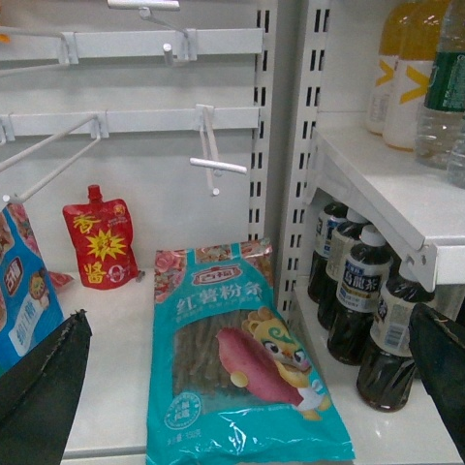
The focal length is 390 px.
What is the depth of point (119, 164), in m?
0.602
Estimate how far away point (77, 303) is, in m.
0.612
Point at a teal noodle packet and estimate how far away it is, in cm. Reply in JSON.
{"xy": [238, 394], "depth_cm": 40.7}
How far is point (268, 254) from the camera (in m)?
0.666
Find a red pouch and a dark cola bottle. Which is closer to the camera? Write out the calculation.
Red pouch: pixel (99, 225), depth ≈ 59.8 cm
Dark cola bottle: pixel (368, 262), depth ≈ 48.3 cm
Comparison: 48.3 < 59.8
Closer: dark cola bottle
